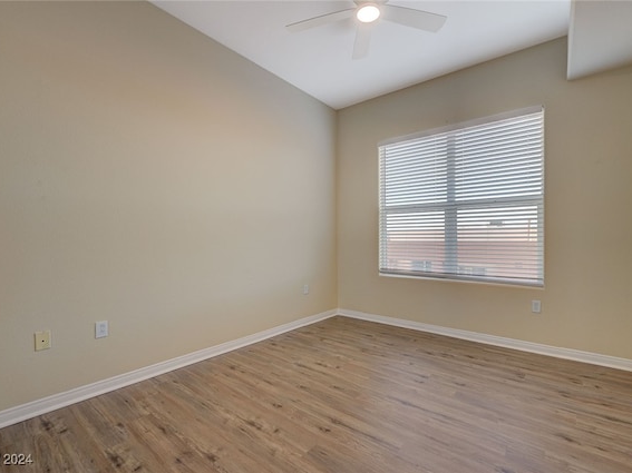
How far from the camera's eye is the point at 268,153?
10.5 feet

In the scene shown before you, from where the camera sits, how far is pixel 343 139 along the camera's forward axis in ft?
13.3

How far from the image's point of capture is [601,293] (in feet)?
7.74

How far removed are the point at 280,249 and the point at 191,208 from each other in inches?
43.2

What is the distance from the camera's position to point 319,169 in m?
3.87

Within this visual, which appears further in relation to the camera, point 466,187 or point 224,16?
point 466,187

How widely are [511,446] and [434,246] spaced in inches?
82.2

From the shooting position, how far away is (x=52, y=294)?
192cm

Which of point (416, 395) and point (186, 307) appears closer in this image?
point (416, 395)

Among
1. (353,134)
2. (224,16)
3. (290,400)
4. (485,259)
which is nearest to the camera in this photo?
(290,400)

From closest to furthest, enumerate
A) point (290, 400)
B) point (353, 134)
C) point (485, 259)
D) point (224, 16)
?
point (290, 400), point (224, 16), point (485, 259), point (353, 134)

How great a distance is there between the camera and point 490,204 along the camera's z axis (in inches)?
114

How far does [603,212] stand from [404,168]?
1844 mm

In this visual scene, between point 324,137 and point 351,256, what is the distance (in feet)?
5.28

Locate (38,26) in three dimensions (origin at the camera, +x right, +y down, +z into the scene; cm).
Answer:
(-166, -126, 186)

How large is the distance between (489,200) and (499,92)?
103 cm

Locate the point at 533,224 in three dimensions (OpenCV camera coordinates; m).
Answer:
(1.99, -0.11, 2.67)

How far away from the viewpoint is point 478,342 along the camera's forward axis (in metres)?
2.92

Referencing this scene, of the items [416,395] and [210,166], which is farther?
[210,166]

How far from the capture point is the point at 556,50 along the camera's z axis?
2.52 m

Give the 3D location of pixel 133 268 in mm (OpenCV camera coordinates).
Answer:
(-1338, 238, 2254)

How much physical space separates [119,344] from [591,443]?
114 inches

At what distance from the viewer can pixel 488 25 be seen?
2382 millimetres
